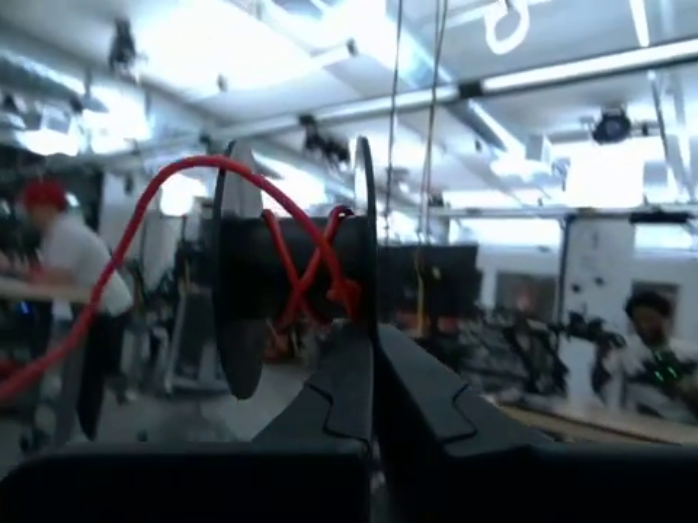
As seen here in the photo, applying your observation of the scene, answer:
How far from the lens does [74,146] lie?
4586 mm

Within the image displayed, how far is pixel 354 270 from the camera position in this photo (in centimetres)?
11.6

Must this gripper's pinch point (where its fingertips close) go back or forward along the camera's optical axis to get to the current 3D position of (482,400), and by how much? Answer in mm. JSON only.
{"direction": "back", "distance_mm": 42}

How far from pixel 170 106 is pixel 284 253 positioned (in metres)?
4.92

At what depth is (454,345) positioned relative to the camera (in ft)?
8.10

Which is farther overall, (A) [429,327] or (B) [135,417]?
(B) [135,417]

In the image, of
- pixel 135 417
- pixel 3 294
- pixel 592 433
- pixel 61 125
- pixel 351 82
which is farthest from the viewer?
pixel 61 125

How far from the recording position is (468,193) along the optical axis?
485.1 cm

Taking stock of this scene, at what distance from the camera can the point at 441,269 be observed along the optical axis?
2.47 meters

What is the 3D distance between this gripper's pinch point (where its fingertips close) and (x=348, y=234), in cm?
2.8

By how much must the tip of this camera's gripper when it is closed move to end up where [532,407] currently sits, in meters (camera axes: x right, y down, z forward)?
(0.800, 0.622, 1.985)

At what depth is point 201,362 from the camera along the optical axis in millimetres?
2986

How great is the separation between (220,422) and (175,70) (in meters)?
2.91

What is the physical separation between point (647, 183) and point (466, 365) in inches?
109.49

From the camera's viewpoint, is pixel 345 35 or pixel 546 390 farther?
pixel 345 35

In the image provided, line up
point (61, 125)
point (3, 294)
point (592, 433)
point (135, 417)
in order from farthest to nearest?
point (61, 125)
point (135, 417)
point (3, 294)
point (592, 433)

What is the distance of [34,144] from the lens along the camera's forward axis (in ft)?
14.37

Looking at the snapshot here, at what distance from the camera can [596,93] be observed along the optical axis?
3.53 meters

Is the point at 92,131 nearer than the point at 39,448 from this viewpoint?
No

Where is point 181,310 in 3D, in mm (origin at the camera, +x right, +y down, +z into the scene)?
(-1105, 320, 3038)

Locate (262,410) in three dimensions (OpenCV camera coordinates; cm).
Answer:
(-73.1, 125.5, 392.3)

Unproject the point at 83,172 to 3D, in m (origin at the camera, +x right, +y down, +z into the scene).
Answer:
(-2.729, -0.920, 4.682)

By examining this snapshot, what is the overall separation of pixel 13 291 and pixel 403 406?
8.252 ft

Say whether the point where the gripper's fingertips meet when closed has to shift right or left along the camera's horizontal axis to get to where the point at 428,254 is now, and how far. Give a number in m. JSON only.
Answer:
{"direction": "right", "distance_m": 0.407}

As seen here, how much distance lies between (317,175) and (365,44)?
2.10 metres

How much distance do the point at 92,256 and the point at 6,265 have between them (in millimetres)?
415

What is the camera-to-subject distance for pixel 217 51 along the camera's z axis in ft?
11.88
